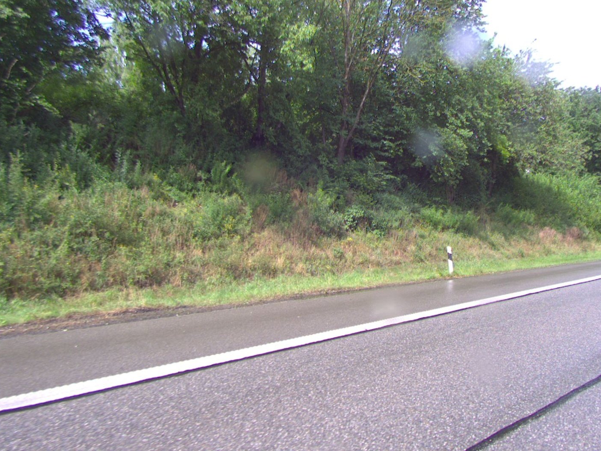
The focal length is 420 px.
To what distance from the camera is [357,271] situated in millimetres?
15279

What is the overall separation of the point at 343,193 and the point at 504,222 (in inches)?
515

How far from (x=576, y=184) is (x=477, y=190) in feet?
60.9

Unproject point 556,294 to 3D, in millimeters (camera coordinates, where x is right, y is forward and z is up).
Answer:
(6106, 10042, -1575)

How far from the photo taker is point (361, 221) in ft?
60.1

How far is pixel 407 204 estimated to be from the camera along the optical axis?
22031 millimetres

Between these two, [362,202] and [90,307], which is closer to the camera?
[90,307]

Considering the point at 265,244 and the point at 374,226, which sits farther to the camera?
the point at 374,226

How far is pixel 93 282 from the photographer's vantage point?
9.89 m

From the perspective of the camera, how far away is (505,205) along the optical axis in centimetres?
3007

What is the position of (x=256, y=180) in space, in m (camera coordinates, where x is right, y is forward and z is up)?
(-1.82, 17.82, 1.83)

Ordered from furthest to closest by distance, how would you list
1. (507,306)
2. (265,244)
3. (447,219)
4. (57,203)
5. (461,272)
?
(447,219), (461,272), (265,244), (57,203), (507,306)

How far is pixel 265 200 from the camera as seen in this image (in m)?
15.8

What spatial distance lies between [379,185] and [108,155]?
13.0m

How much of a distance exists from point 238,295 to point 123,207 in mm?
4490

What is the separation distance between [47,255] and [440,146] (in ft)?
62.6

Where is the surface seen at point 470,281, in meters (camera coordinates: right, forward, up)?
(5.15, 12.76, -1.63)

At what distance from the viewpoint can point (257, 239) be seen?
14.2 m

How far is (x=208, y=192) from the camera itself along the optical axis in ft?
50.0

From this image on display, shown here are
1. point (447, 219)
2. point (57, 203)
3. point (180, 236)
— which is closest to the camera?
point (57, 203)

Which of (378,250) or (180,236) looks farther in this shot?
(378,250)

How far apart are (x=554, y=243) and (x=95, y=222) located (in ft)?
96.6

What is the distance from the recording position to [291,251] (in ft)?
46.9
